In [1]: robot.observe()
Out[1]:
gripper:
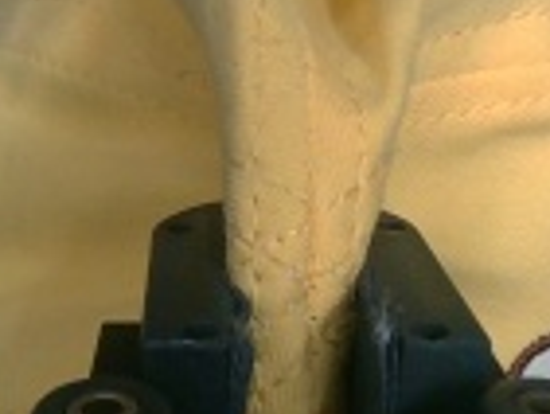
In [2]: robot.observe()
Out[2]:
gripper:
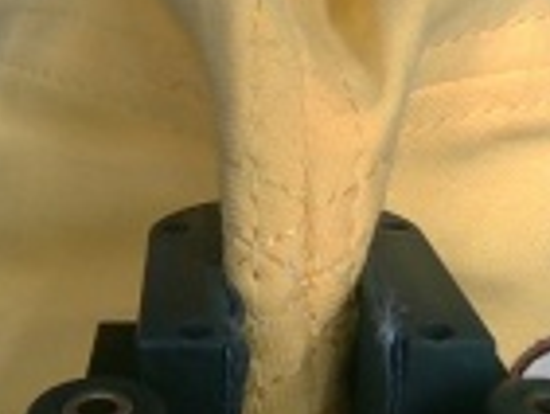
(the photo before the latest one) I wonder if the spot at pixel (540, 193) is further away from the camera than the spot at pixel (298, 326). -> Yes.
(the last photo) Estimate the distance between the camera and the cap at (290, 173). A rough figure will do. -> Roughly 4 inches.
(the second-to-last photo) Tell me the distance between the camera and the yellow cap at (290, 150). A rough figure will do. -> Roughly 4 inches.
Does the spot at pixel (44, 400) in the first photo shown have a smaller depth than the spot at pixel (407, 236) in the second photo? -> Yes.
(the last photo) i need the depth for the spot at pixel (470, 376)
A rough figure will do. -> Roughly 3 inches.
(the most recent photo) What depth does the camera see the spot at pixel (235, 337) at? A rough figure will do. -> Roughly 3 inches.
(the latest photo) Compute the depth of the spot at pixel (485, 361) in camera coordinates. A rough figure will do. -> Roughly 3 inches.
